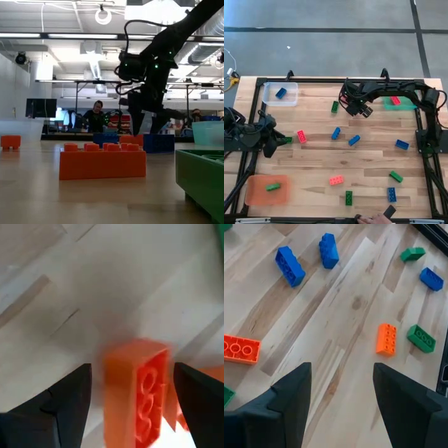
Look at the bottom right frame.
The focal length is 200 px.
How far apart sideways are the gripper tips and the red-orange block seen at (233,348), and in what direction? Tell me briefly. Should be 14.2 centimetres to the left.
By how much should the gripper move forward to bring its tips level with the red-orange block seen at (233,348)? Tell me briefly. Approx. 16.2 centimetres.
